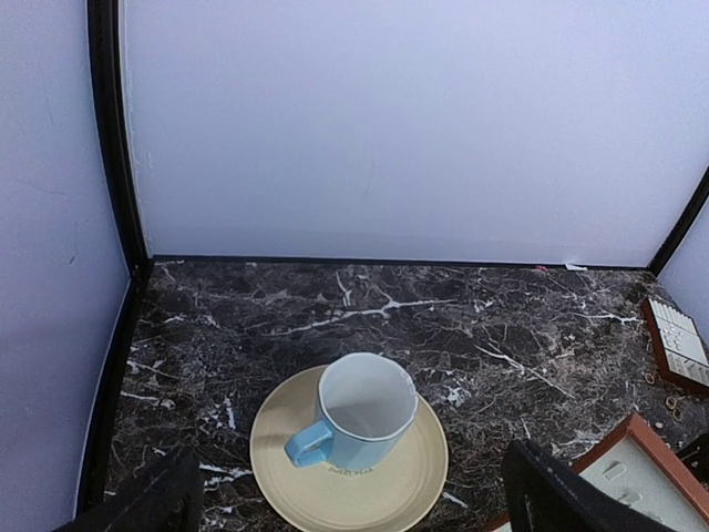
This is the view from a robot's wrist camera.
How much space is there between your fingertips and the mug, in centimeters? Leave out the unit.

26.0

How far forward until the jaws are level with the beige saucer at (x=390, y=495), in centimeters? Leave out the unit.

14.6

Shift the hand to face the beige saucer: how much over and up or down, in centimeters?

right: 4.2, down: 25.0

